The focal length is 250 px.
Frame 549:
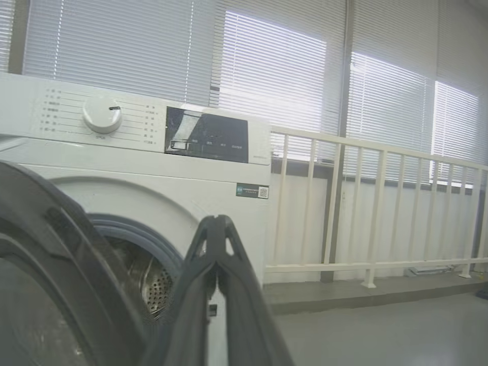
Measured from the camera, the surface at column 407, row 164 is 5 ft away.
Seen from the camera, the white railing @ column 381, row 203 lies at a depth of 5 ft.
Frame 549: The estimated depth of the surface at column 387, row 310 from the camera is 5 ft.
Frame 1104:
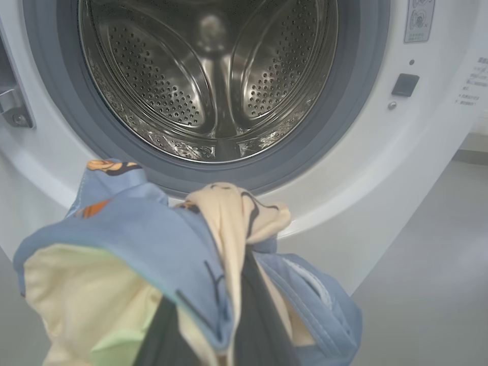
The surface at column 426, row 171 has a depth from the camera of 1 ft.
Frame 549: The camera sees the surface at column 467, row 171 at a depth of 5 ft.
